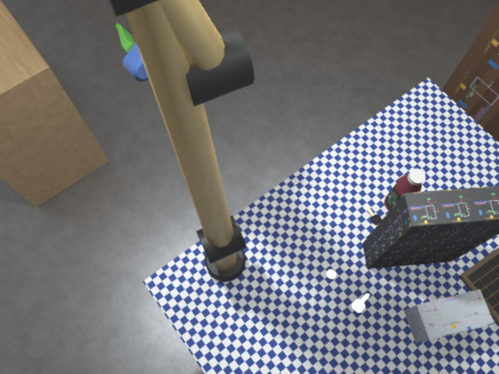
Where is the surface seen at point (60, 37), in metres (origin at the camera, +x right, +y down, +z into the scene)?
(-0.836, -0.664, 2.061)

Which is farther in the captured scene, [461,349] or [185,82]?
[461,349]

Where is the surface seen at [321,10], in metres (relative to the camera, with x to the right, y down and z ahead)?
(0.328, -0.803, 2.120)

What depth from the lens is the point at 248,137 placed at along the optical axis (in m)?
1.870

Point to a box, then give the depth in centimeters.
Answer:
[433, 227], 72.1 centimeters

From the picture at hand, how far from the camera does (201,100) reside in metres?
0.490

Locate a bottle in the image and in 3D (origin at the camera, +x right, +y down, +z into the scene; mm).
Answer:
(405, 186), at (308, -1, 923)

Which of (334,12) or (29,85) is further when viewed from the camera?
(334,12)

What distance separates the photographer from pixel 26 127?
140.0 centimetres

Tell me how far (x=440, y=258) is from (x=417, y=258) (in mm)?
58

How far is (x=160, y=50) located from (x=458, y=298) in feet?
2.426

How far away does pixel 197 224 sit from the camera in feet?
5.679

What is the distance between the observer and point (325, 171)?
3.504 feet

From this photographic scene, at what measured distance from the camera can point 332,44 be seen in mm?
2048

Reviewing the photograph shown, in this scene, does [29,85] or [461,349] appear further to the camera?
[29,85]

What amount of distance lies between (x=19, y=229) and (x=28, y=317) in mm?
328

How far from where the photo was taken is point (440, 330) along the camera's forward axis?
0.858 m

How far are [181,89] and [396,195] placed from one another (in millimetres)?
625

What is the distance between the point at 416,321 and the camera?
893mm
